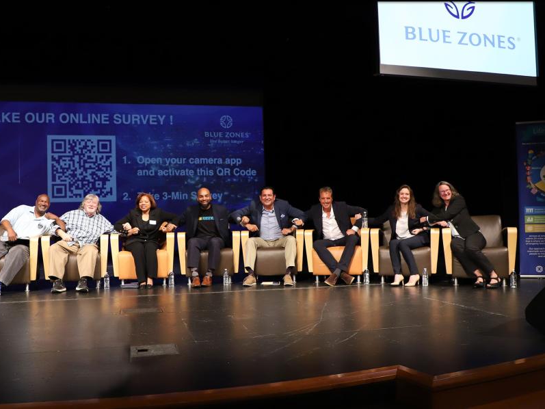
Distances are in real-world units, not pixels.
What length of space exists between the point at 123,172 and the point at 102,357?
4801 millimetres

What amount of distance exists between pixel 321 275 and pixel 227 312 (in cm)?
238

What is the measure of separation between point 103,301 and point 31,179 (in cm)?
309

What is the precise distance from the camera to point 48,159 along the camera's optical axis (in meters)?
6.87

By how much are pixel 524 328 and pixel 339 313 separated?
1.16 metres

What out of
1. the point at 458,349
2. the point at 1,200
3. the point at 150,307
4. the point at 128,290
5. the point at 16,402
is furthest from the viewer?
the point at 1,200

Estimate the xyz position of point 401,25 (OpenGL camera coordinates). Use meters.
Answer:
(1.26, 1.75, -5.35)

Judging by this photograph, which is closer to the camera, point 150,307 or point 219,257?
point 150,307

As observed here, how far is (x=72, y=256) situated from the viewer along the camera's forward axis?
17.1 feet

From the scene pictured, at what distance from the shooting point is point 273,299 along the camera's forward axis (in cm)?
450

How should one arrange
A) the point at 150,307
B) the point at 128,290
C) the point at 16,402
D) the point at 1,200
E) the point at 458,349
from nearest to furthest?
the point at 16,402 < the point at 458,349 < the point at 150,307 < the point at 128,290 < the point at 1,200

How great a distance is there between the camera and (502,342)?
2.82 m

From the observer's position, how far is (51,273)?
5.07 m

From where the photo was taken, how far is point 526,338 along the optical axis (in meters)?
2.86

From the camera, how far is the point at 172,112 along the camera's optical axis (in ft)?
24.0

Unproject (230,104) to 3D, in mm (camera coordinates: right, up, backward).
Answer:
(-580, 1389, -7488)

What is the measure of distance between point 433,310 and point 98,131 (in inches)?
195

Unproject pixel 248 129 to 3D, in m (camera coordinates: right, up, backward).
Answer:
(-0.33, 1.04, -7.52)

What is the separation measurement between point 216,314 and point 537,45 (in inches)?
177

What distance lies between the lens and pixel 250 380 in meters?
2.20

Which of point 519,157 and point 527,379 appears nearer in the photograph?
point 527,379

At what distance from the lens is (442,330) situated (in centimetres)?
313
